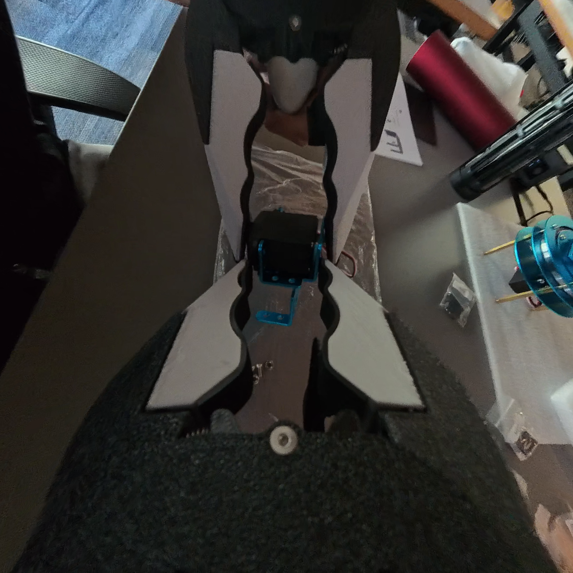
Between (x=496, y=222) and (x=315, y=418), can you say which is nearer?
(x=315, y=418)

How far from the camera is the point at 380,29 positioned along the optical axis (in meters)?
0.112

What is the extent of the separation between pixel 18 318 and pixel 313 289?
0.848 ft

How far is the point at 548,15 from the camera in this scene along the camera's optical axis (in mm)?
1209

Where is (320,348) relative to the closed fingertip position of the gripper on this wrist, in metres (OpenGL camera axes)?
(0.032, -0.072, -0.068)

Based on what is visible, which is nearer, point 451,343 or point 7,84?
point 7,84

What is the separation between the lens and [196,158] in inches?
9.44

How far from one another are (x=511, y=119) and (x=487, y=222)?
0.586ft

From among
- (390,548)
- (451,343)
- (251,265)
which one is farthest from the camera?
(451,343)

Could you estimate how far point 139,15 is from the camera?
127.8 cm

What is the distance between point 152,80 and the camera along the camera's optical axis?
0.251 meters

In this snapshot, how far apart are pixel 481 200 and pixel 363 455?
19.31 inches

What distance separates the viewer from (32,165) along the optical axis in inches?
8.83

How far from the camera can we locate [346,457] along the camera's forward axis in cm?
4.9

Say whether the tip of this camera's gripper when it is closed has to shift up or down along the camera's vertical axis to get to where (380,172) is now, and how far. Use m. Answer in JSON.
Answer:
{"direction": "up", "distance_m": 0.141}

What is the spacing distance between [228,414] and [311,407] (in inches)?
6.33

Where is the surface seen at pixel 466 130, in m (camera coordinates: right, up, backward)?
(0.316, 0.273, -0.421)

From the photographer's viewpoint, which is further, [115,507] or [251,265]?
[251,265]

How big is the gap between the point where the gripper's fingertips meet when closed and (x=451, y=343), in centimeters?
23.8

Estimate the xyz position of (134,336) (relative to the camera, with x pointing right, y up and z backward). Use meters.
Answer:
(-0.111, -0.037, -0.175)

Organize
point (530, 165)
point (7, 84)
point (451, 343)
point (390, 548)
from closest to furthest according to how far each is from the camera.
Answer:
point (390, 548) → point (7, 84) → point (451, 343) → point (530, 165)

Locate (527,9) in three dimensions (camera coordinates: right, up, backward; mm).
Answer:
(1371, 1576, -1369)

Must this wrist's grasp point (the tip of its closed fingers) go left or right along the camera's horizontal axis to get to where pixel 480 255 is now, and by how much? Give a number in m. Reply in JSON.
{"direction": "right", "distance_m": 0.274}

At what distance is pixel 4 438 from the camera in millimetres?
138

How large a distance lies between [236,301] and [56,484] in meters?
0.066

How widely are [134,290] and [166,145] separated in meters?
0.149

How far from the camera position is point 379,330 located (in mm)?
84
